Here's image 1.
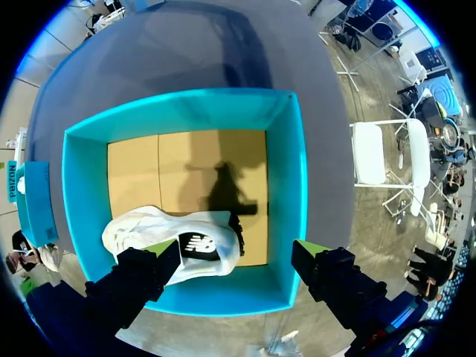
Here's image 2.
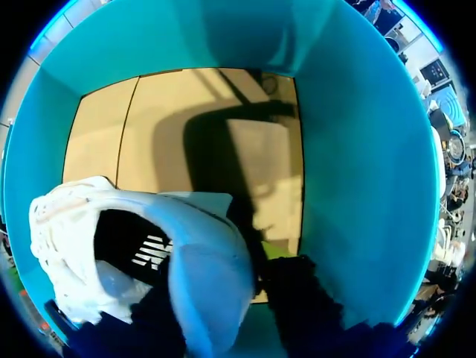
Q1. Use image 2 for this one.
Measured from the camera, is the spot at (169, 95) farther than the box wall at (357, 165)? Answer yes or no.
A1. Yes

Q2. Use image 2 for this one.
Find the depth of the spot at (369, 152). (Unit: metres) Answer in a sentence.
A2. The distance from the camera to the spot at (369, 152) is 0.068 m.

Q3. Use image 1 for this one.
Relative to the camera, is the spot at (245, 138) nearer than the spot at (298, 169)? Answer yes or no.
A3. No

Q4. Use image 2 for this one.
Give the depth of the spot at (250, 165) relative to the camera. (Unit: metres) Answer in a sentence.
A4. The z-distance from the camera to the spot at (250, 165) is 0.156 m.

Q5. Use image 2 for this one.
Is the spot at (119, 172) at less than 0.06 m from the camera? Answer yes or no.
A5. No

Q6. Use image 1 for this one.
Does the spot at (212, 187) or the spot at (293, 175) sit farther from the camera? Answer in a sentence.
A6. Checking the spot at (212, 187) against the spot at (293, 175), the farther from the camera turns out to be the spot at (212, 187).

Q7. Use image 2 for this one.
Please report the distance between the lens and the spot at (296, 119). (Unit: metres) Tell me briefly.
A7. The camera depth at the spot at (296, 119) is 0.162 m.

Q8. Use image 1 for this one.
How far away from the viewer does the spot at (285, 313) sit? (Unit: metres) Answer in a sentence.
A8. Looking through the camera, the spot at (285, 313) is about 1.177 m away.

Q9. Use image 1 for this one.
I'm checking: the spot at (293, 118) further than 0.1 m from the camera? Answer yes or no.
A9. Yes

